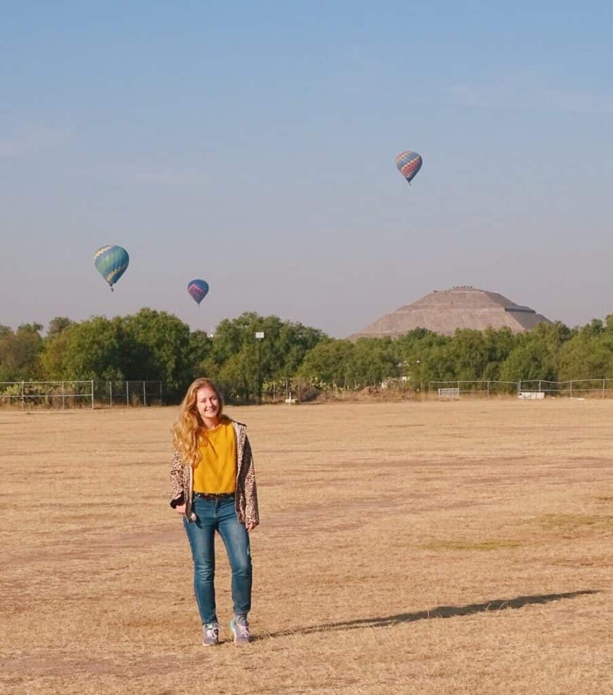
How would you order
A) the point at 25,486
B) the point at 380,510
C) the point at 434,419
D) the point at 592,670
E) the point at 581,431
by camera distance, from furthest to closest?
the point at 434,419
the point at 581,431
the point at 25,486
the point at 380,510
the point at 592,670

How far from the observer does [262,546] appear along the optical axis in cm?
1641

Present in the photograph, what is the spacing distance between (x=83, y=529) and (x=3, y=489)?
7399 mm

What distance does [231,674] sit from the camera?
9.04 metres

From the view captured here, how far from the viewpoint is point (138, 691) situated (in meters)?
8.57

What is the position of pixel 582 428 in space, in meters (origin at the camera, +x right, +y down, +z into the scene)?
(10.07, 2.96, 49.97)

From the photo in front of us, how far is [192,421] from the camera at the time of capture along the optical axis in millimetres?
9805

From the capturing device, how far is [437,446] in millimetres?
38594

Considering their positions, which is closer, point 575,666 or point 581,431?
point 575,666

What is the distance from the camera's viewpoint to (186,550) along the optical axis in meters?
16.1

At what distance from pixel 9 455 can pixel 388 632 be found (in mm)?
27779

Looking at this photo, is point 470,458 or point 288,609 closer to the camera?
point 288,609

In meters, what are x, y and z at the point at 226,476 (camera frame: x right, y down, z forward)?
(-0.58, 0.93, 9.93)

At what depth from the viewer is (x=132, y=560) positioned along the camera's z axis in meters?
15.2

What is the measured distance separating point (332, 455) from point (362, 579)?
21873mm

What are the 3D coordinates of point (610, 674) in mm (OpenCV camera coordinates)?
(1958, 2104, 8805)

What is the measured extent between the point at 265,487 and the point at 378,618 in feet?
45.6

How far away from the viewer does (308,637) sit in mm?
10336

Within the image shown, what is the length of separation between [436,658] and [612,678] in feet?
4.22

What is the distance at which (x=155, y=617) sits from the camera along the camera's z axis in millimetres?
11414

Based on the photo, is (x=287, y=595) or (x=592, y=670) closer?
(x=592, y=670)

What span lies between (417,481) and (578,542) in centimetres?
1003

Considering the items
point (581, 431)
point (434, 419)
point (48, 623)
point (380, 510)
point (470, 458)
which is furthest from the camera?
point (434, 419)
